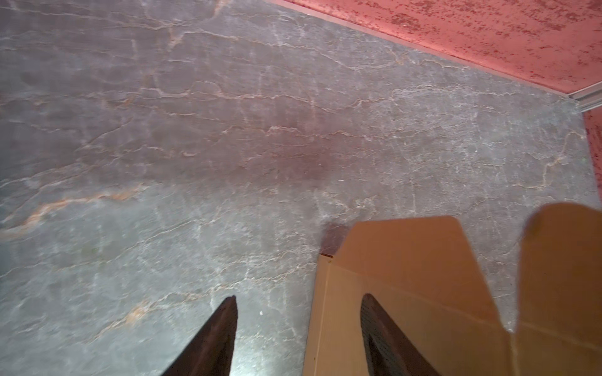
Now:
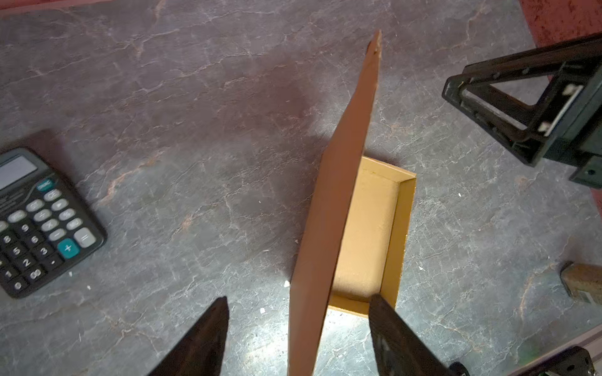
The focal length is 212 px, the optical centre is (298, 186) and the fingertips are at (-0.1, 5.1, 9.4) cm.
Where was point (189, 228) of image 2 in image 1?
[136, 325]
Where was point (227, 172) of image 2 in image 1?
[230, 251]
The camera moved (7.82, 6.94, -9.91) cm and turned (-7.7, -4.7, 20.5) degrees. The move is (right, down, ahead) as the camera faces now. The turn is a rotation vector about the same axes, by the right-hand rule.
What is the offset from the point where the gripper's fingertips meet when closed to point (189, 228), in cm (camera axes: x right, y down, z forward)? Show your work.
Match in image 1: (136, 325)
Lens distortion: small
Corrected for the turn = (136, 325) rotated by (7.7, 4.7, -20.5) degrees = (219, 320)
Shift in y = 320 - 228 = 92 px
Pixels from centre = 320 - 186 = 134 px
Depth = (focal length * move down - pixels from centre * move ahead) / shift = (212 * 6.94 - 134 * (-9.91)) / 92 = (1471.28 - (-1327.94)) / 92 = 2799.22 / 92 = 30.4 cm
Right of the camera ≈ -15.7 cm
Down from the camera ≈ 5.6 cm
From the fingertips = (right, down, depth) - fingertips = (-15.7, 5.6, 30.4) - (-0.1, 5.1, 9.4) = (-15.6, 0.5, 21.0) cm
Would closing now pinch that exact spot? no
